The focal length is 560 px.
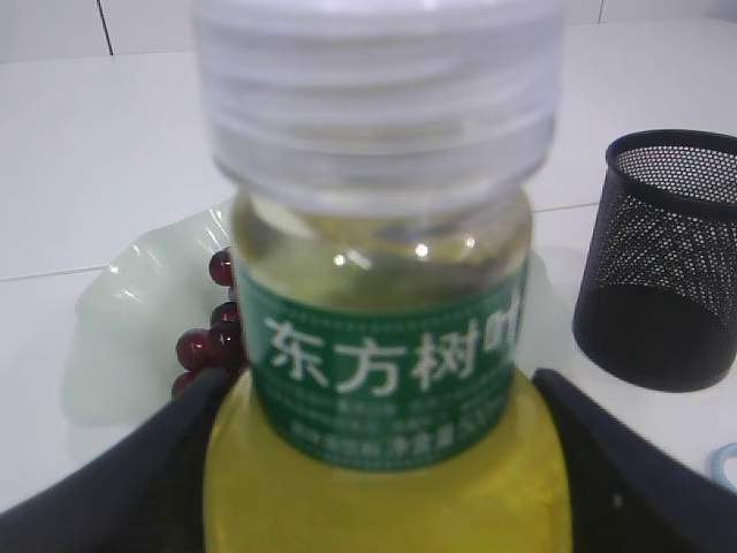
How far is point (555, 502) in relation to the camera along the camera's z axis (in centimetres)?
9.0

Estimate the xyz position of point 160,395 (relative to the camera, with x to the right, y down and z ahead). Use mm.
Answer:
(-89, 59, 244)

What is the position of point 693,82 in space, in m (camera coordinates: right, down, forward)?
(0.397, -0.214, 0.698)

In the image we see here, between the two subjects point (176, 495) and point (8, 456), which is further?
point (8, 456)

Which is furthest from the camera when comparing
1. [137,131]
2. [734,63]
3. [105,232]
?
[734,63]

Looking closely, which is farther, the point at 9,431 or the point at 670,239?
the point at 9,431

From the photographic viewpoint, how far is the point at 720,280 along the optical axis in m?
0.243

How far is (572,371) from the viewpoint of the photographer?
28.8cm

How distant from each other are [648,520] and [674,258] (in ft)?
0.661

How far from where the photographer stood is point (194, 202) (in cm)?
45.7

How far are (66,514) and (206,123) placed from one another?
1.865 ft

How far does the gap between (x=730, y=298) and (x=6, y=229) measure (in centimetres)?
46.4

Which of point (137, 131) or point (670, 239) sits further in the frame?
point (137, 131)

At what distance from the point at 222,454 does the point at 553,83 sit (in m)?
0.659

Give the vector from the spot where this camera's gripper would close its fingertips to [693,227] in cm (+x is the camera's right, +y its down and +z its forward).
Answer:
(13.0, -4.4, 11.2)

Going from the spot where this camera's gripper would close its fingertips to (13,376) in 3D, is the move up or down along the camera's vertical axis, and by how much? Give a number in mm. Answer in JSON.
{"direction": "down", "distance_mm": 30}

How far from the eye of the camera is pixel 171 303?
284 mm

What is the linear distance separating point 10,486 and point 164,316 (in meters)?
0.093

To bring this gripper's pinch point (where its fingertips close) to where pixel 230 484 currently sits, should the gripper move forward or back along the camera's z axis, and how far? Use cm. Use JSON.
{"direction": "back", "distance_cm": 3.1}

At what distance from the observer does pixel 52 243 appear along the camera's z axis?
408 mm

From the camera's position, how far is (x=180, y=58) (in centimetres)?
83.0

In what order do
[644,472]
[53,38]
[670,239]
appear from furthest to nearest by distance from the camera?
[53,38], [670,239], [644,472]

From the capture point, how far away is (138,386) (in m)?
0.236

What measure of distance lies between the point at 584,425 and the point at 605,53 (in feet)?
2.797

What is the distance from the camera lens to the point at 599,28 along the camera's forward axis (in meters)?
0.956

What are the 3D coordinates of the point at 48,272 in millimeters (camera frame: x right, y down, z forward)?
(-211, 10, 377)

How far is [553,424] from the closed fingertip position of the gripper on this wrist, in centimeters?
3.6
